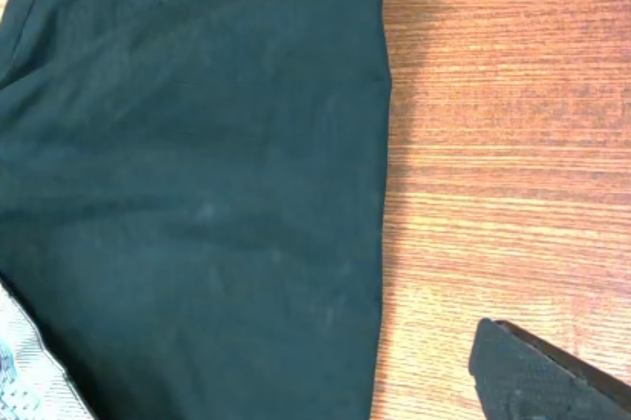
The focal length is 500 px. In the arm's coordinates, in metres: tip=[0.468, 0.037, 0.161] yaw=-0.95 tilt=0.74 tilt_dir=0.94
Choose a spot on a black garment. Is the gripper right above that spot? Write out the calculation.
Black garment: pixel (152, 169)
Spot straight below the gripper: (337, 314)
Error right in the picture: about -0.110 m
Error up in the picture: about 0.084 m
Picture right, in the arm's axes = (cos(yaw), sin(yaw)) = (cos(-0.95), sin(-0.95)) = (0.582, -0.813)
Picture up, in the arm's axes = (-sin(yaw), cos(yaw)) = (0.813, 0.582)
Move = error right * picture right + error up * picture up = -0.110 * (0.582, -0.813) + 0.084 * (0.813, 0.582) = (0.004, 0.138) m
Goal = tip + move = (0.468, 0.037) + (0.004, 0.138) = (0.472, 0.175) m
Length of the move = sqrt(0.004^2 + 0.138^2) = 0.138 m
Lined up (within 0.02 m)? 0.138 >= 0.02, so no
